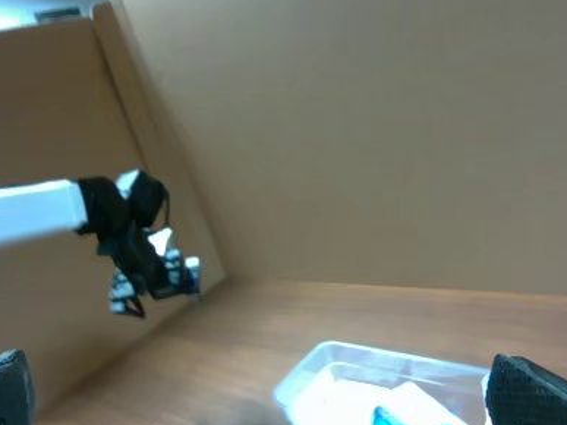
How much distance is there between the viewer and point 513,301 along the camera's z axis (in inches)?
32.04

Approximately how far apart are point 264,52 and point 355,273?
0.51 meters

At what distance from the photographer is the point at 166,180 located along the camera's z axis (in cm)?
125.0

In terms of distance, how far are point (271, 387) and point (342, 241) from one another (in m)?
0.36

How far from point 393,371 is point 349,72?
510 millimetres

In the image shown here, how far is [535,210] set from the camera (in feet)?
2.46

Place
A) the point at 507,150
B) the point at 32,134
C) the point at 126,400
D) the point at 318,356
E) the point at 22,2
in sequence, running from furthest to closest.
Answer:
the point at 22,2 → the point at 32,134 → the point at 126,400 → the point at 507,150 → the point at 318,356

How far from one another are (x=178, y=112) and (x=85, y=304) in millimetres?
513

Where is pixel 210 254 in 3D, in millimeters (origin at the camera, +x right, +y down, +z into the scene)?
(-205, 116, 1333)

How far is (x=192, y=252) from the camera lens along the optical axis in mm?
1289

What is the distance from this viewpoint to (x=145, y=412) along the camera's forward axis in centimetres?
83.7

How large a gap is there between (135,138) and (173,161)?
121 millimetres

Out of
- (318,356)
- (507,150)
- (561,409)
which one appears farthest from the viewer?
(507,150)

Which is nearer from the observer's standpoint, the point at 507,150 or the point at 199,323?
the point at 507,150

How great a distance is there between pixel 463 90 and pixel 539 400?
73.6cm

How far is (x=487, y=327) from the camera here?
0.77 meters

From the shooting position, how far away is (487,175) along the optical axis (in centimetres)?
77.5

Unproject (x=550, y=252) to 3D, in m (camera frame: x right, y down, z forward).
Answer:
(0.425, 0.064, 0.764)

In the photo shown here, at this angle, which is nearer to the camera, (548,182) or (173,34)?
(548,182)

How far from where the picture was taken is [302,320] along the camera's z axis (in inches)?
38.55

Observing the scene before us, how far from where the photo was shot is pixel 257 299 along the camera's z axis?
1.14m

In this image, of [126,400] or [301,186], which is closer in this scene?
[126,400]

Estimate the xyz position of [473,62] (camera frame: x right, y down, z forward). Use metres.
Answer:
(0.287, -0.226, 0.713)
